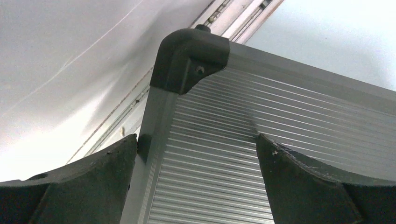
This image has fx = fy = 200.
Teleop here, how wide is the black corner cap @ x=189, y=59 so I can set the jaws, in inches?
Somewhere near 1.9 inches.
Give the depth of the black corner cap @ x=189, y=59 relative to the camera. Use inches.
It's about 5.6 inches away.
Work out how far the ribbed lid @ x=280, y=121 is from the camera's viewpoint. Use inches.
Roughly 6.1 inches.
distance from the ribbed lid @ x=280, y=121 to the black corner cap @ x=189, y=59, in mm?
That's roughly 84 millimetres.
